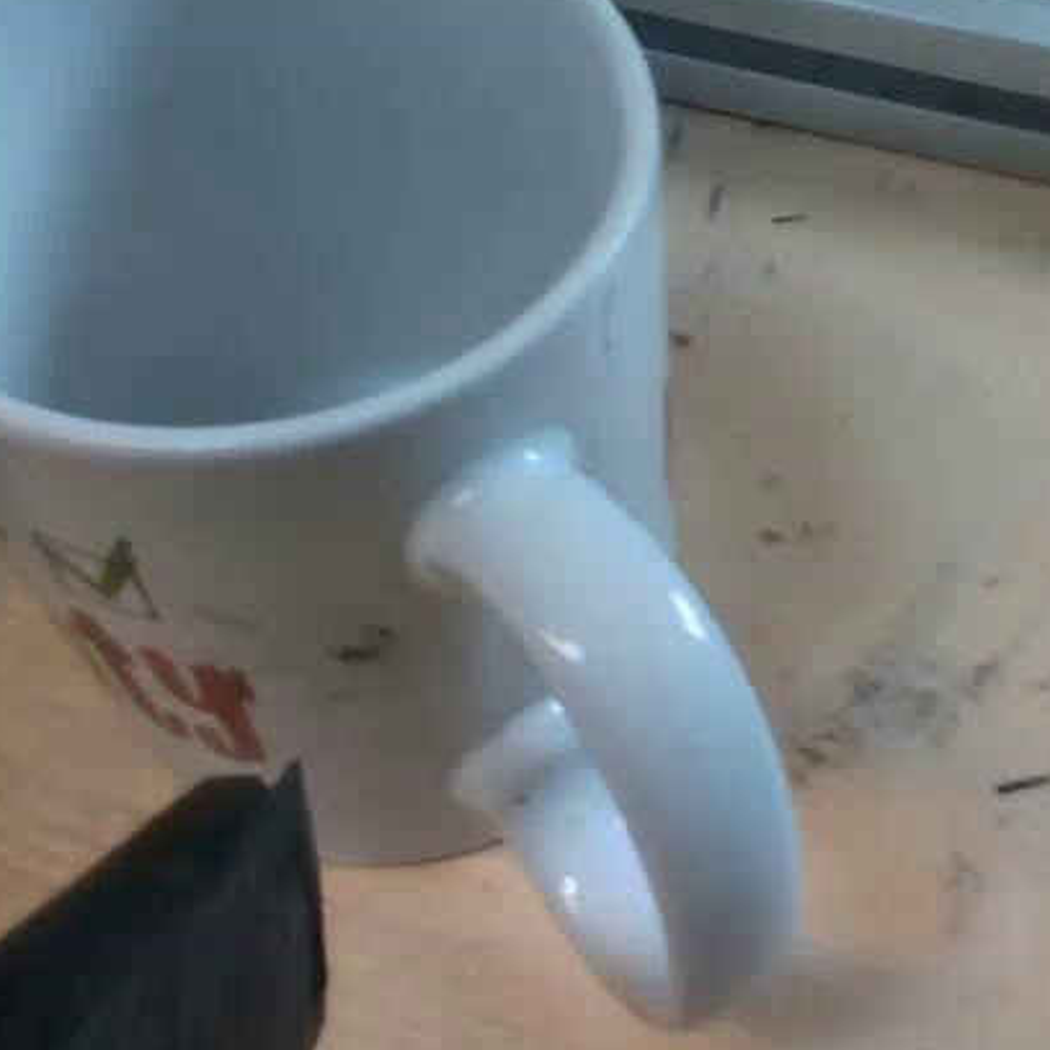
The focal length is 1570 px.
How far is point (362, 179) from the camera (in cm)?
21.1
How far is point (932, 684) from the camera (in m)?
0.231
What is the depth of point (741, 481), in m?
0.251
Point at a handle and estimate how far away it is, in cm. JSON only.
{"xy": [638, 795], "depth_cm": 13.9}
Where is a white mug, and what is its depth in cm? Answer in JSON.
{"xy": [277, 236], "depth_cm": 21.7}
